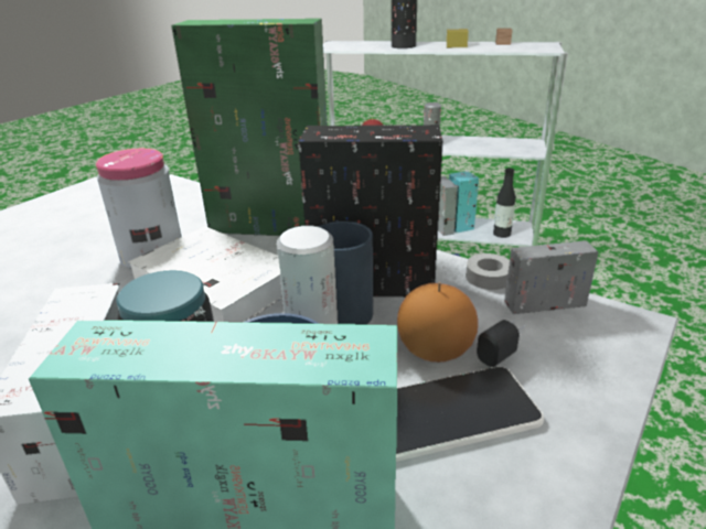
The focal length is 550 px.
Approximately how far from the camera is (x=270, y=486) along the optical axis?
1.161 ft

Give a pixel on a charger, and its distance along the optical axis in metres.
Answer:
[498,343], 0.533 metres

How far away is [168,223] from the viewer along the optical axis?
2.368 ft

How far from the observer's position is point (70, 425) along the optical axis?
1.107ft

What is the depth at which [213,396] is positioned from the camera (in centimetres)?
31.7

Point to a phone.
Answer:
[461, 411]

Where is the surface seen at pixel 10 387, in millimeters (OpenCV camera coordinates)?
(-255, 92, 411)

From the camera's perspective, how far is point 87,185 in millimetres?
1011

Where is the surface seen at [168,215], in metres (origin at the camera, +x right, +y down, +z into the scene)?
(-0.241, -0.064, 0.719)

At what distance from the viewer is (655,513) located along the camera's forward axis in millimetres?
1291

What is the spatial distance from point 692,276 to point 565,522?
7.006 ft

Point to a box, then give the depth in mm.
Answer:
(250,116), 728 mm

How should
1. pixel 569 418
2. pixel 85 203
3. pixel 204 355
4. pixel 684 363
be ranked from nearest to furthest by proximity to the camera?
pixel 204 355
pixel 569 418
pixel 85 203
pixel 684 363

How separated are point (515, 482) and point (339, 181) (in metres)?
0.338

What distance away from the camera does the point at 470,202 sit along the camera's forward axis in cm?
184.5

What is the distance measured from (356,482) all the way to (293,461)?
0.138 feet

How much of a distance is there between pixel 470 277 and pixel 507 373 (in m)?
0.176

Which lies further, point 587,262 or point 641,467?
point 641,467

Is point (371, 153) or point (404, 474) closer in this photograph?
point (404, 474)

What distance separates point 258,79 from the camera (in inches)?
27.63
